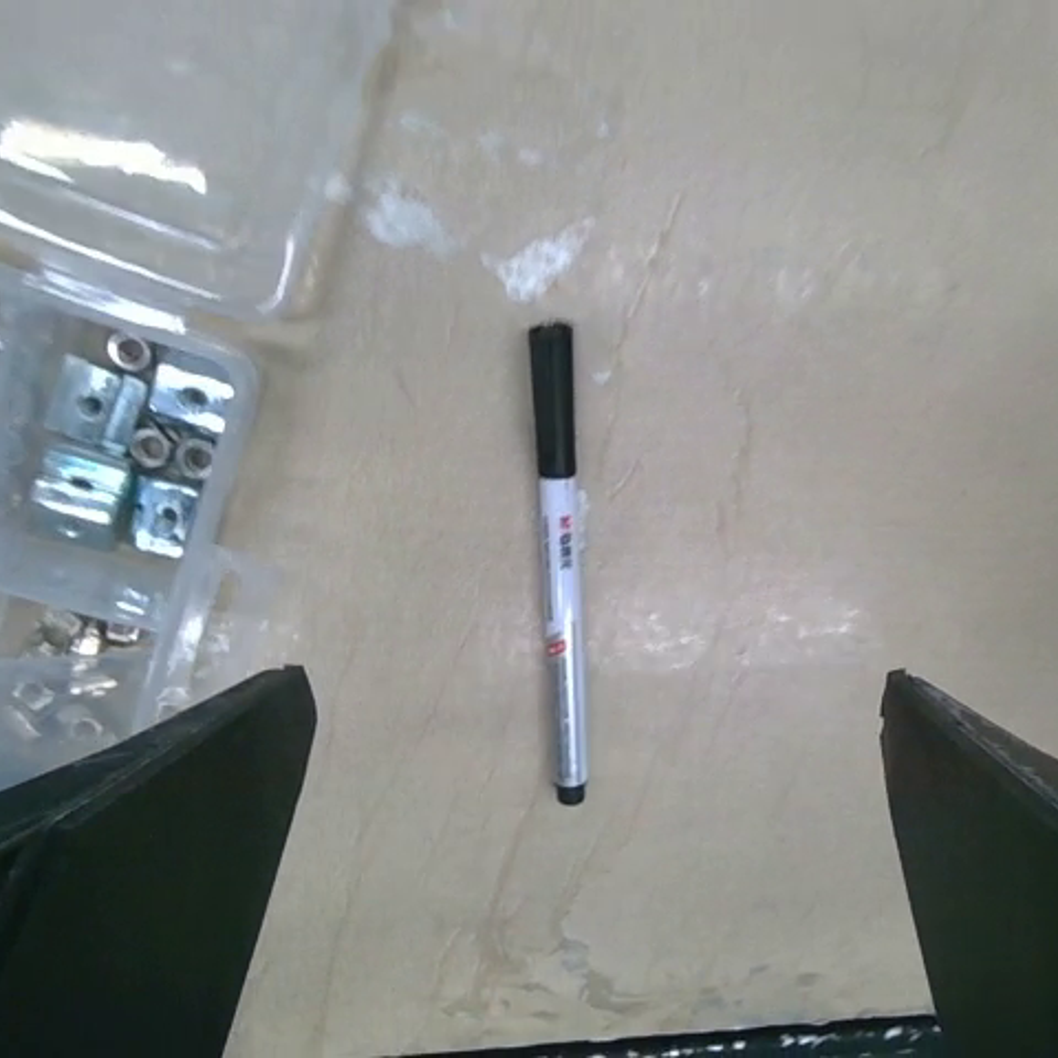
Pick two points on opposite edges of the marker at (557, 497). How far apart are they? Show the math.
Physical size ≈ 14.1 cm
Edge pixels: (550, 322), (571, 802)
Size in pixels = sqrt((571 - 550)^2 + (802 - 322)^2) = 480 px
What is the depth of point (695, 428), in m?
0.27
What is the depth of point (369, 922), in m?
0.29
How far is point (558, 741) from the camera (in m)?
0.28
